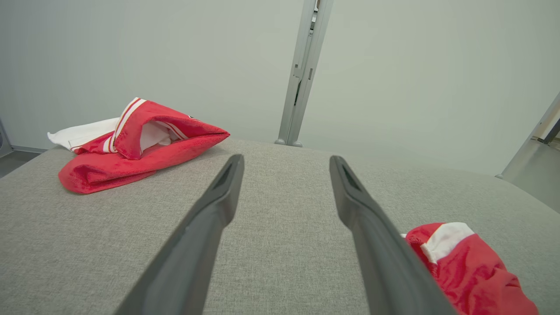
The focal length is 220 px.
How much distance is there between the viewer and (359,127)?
2.553ft

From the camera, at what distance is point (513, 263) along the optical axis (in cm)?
27.3

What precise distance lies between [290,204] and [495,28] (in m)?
0.88

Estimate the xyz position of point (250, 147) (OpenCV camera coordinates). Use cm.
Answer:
(-5.7, -0.6, 43.0)

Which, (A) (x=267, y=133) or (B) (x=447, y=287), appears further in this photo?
(A) (x=267, y=133)

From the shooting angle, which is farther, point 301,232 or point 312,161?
point 312,161

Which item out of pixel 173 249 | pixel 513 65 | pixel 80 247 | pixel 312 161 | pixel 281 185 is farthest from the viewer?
pixel 513 65

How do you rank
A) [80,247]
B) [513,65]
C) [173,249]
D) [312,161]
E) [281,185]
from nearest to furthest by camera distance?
[173,249]
[80,247]
[281,185]
[312,161]
[513,65]

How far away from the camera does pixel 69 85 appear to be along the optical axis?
659mm

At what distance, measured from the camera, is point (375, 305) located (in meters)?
0.06

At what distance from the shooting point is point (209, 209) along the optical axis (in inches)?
2.92

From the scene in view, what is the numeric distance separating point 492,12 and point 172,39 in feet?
3.18

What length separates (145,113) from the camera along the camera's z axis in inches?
11.62

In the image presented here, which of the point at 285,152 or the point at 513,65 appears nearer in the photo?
the point at 285,152

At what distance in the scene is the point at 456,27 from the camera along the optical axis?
24.75 inches

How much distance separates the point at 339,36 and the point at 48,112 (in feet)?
3.26

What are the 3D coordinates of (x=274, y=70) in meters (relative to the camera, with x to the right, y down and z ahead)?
(-0.012, -0.254, 0.674)

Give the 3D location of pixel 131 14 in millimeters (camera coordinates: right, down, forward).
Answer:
(-410, -383, 580)

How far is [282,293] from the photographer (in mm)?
195

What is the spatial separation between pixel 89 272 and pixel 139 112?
0.21 meters

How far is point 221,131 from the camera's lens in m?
0.36

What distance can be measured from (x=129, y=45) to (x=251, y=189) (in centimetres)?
62.7

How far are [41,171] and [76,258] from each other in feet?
0.60
